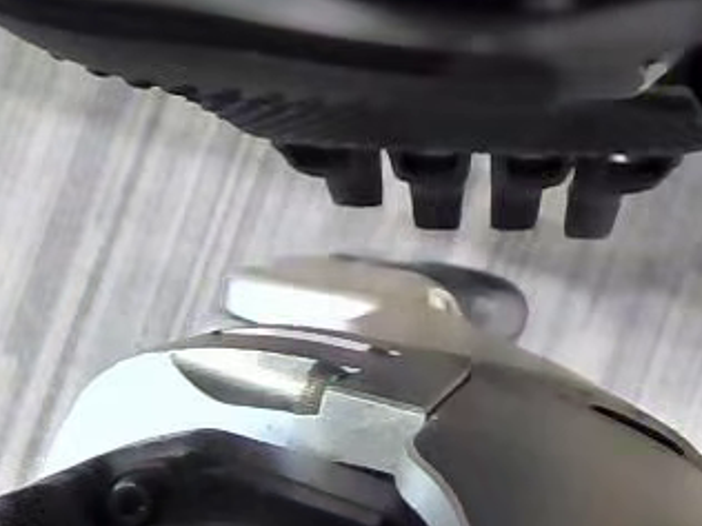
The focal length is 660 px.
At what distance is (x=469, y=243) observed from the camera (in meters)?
0.593

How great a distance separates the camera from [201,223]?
1.885 ft

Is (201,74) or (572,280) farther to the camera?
(572,280)

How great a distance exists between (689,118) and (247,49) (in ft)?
0.159

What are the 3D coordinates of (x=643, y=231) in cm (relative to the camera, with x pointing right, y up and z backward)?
(25.7, 2.8, -55.3)

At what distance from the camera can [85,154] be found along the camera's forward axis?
0.601 m

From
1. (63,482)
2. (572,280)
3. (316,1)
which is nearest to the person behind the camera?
(316,1)

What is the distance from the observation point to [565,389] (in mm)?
100

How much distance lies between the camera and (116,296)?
593 mm

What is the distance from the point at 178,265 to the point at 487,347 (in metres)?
0.486

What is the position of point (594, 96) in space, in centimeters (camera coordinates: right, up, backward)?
(2.5, 1.7, -6.7)

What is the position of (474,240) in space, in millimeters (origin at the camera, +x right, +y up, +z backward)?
(111, 19, -592)

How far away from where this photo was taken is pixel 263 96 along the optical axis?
78 mm

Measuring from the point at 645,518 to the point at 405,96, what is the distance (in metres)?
0.052

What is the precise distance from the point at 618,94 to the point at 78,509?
69 mm

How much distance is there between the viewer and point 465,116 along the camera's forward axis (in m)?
0.075

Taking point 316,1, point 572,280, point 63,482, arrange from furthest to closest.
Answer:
point 572,280 > point 63,482 > point 316,1

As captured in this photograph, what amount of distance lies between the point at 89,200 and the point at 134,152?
54 mm

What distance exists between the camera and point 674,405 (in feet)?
1.780

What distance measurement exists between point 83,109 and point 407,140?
0.565 meters

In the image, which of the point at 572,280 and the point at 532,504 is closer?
the point at 532,504

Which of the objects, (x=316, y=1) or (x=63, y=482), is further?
(x=63, y=482)

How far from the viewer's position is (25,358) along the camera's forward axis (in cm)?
61.3
